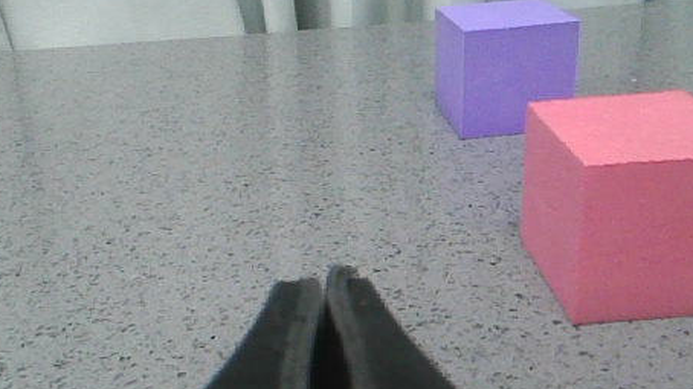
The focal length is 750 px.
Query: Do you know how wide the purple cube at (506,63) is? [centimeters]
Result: 7.9 centimetres
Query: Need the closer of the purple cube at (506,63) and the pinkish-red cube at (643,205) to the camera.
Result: the pinkish-red cube
